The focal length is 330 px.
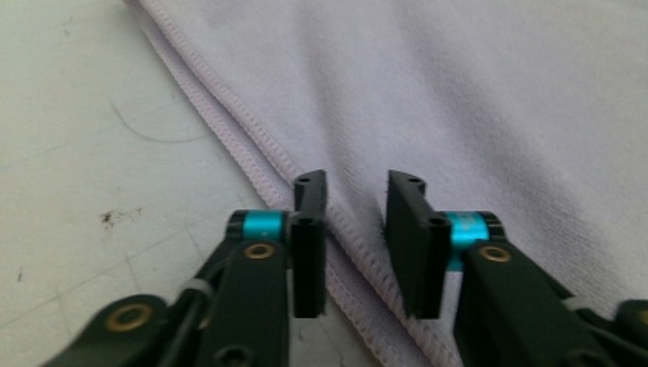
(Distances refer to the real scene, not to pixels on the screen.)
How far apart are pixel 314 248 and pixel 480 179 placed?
73mm

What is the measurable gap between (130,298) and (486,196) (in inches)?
4.08

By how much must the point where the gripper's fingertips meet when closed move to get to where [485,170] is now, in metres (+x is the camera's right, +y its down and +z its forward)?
(0.048, -0.012, 0.005)

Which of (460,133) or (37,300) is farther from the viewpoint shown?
(460,133)

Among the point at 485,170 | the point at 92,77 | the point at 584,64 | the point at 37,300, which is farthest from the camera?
the point at 584,64

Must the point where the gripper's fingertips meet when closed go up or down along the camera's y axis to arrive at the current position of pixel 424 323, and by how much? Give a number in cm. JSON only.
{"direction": "down", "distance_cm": 2.7}

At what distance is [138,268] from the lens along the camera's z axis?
0.335 feet

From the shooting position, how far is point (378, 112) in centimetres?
13.4

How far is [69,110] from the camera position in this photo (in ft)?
0.440

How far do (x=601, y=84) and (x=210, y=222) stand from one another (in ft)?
0.646

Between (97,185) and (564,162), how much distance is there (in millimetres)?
171

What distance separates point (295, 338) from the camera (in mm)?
94

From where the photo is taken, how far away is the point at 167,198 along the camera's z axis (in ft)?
0.381

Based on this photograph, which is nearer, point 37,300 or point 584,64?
point 37,300

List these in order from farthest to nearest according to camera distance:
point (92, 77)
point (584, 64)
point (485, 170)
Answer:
point (584, 64), point (92, 77), point (485, 170)

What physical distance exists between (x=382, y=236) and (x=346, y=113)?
53 millimetres

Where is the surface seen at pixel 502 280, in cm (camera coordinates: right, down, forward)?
(3.3, 1.8, 6.2)

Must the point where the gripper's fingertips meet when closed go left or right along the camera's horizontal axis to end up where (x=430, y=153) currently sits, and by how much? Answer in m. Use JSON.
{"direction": "right", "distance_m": 0.029}

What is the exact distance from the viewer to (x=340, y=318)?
0.094 meters

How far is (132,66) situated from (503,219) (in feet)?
0.541

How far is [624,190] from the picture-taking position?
4.65 inches

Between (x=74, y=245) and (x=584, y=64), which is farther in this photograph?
(x=584, y=64)

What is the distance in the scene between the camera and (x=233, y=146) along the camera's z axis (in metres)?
0.127

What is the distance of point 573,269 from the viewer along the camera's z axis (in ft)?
0.313

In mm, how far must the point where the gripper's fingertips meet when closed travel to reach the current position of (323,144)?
24

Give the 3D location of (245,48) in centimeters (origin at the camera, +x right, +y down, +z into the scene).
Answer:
(-3.7, -6.4, 15.7)

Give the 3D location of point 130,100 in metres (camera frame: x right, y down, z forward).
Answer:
(-0.082, -0.035, 0.140)
